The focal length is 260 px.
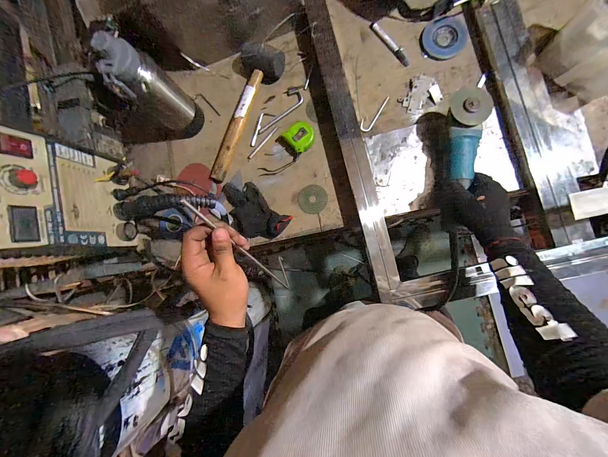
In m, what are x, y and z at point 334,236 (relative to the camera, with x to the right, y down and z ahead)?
(0.154, 0.043, 1.336)

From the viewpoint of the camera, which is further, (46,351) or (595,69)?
(595,69)

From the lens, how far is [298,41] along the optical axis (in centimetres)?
63.6

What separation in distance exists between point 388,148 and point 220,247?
446 mm

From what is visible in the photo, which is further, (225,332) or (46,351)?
(46,351)

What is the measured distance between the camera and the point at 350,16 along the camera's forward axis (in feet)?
1.999

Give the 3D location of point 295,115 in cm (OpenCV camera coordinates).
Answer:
(-2.0, -27.0, 63.2)

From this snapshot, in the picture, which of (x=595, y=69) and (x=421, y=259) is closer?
(x=595, y=69)

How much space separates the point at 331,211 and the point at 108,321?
0.513 meters

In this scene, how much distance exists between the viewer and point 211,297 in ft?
1.095

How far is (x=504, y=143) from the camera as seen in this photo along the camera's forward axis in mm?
567

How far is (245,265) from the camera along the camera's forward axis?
1.281 m

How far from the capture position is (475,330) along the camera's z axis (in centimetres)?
76.6

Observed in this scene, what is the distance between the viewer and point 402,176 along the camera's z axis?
0.593m

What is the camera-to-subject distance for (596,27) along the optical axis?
434 mm

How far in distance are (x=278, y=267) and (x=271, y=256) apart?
0.072m

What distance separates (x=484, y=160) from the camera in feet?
1.941

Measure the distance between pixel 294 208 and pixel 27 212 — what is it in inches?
17.42

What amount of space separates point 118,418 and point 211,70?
2.411ft

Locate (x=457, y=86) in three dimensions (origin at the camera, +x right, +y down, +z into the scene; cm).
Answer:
(34.0, -31.3, 58.0)

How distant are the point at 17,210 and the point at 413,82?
28.16 inches

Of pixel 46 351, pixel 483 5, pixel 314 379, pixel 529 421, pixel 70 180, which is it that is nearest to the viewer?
pixel 529 421

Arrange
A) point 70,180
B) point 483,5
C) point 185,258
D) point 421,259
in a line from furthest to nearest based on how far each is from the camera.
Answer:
1. point 421,259
2. point 483,5
3. point 70,180
4. point 185,258
